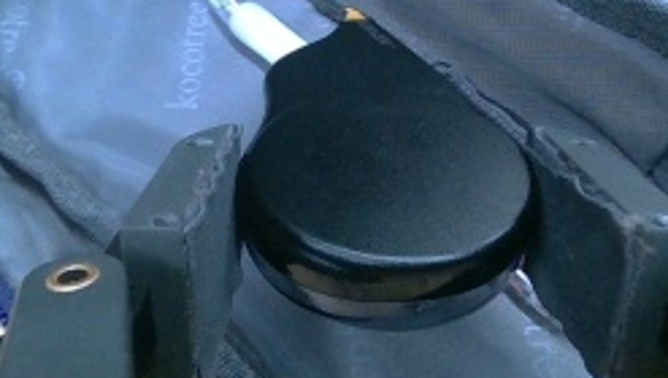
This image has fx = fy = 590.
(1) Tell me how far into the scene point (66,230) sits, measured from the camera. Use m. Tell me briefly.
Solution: Looks like 0.136 m.
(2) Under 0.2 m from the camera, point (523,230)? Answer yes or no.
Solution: Yes
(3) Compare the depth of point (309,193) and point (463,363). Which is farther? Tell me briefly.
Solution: Point (463,363) is further away.
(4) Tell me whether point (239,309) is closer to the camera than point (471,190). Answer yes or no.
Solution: No
